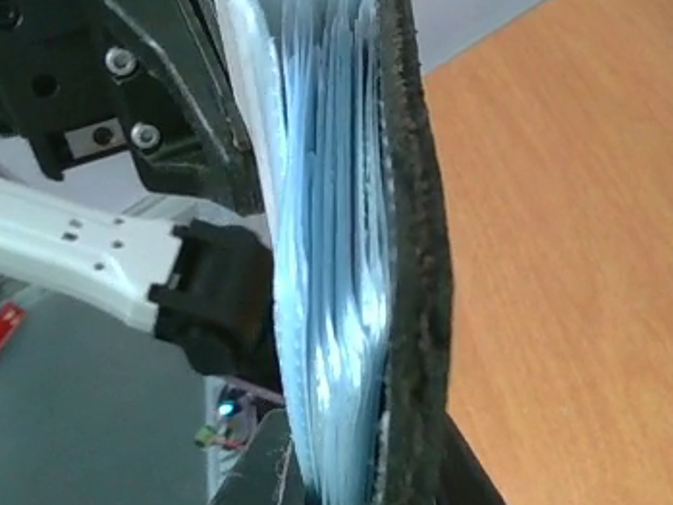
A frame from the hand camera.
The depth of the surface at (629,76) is 57.3 centimetres.
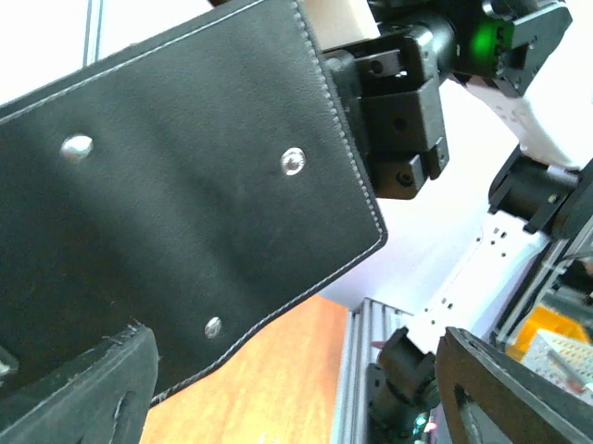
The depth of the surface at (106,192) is 9.5 centimetres.
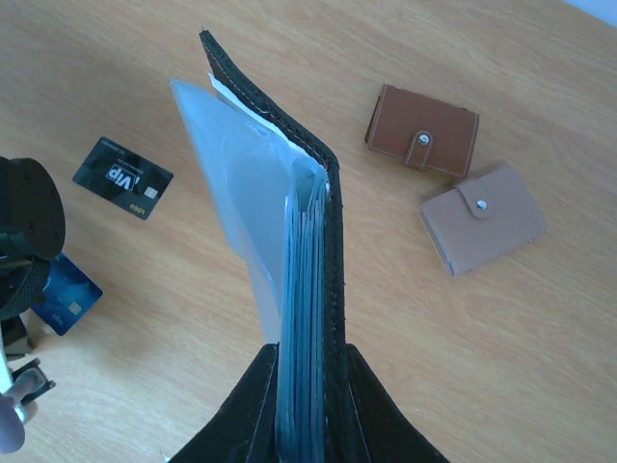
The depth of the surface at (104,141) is 37.7 centimetres.
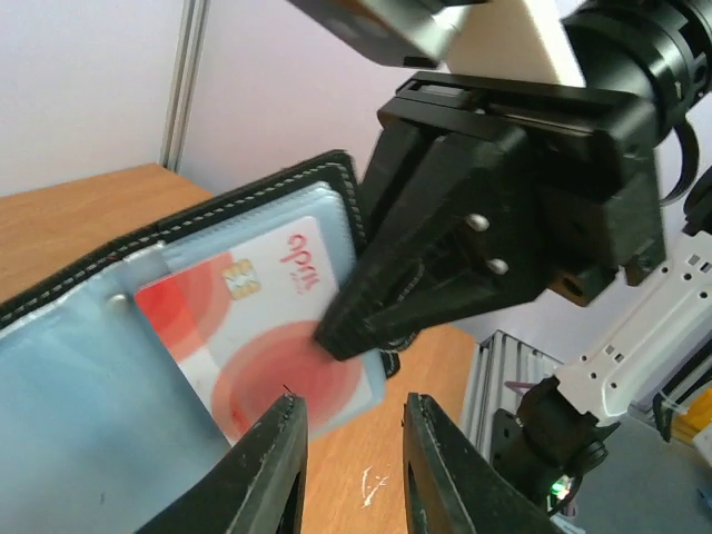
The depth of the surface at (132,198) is 72.3 centimetres.
